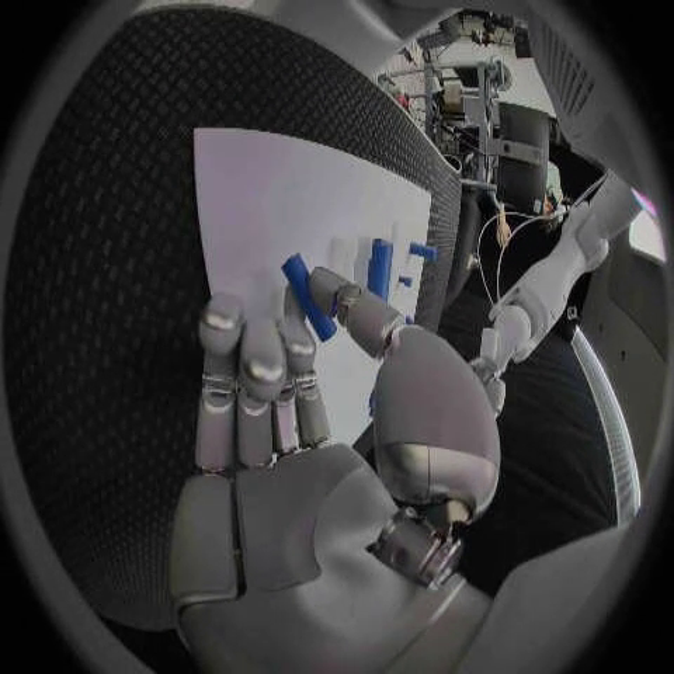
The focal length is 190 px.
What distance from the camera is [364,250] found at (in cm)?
20.1

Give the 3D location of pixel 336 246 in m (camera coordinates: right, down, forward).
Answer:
(0.004, -0.068, 0.172)

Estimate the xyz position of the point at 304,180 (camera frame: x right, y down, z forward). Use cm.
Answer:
(-2.2, -9.7, 12.7)

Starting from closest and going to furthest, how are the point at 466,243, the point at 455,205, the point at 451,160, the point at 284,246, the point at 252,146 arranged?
the point at 252,146
the point at 284,246
the point at 451,160
the point at 455,205
the point at 466,243

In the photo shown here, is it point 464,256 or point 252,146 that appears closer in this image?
point 252,146

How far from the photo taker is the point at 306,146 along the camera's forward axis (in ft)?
0.386

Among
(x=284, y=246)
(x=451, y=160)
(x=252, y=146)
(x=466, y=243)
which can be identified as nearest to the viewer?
(x=252, y=146)

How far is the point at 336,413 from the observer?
0.269m

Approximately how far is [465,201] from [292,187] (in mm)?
1333

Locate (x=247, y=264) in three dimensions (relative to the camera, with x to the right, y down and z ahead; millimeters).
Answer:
(-59, -40, 119)

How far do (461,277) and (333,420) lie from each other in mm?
1332

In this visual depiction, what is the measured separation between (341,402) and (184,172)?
0.270 meters

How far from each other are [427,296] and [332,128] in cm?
41.1

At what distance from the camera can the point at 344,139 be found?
14.1cm

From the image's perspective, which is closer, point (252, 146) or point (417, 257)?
point (252, 146)

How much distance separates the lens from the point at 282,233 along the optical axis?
0.130 metres

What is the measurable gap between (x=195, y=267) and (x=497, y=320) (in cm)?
48.4

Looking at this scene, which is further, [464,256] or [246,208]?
[464,256]

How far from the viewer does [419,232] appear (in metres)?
0.295

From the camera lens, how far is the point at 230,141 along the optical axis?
8.1 cm

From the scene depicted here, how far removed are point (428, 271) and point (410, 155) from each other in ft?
0.769

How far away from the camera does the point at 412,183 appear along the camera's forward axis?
24.9cm

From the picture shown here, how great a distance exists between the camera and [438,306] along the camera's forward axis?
1.949 feet
